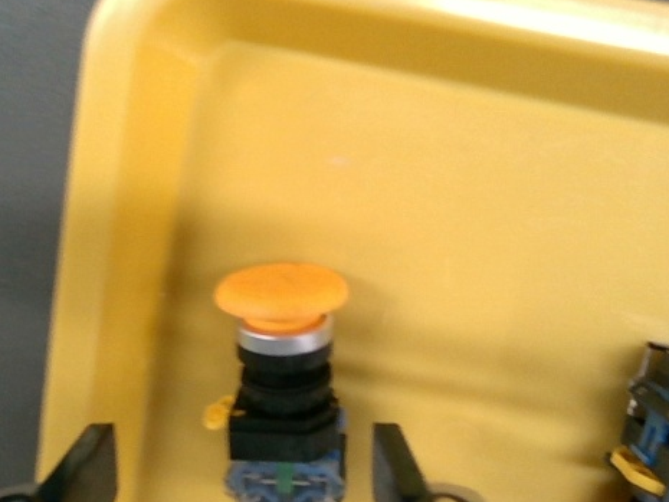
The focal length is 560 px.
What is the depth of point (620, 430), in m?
0.179
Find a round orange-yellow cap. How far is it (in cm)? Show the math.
Pixel: (282, 298)
Opposite edges: (215, 299), (346, 299)
Size in pixels = 346 - 215 = 131 px
True size ~ 3.7 cm
Depth = focal length * true size / size in pixels = 560 * 3.7 / 131 = 15.8 cm
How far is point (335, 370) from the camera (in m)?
0.188
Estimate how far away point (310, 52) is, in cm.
16.8
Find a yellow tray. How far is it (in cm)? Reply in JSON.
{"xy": [489, 145], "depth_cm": 16.7}
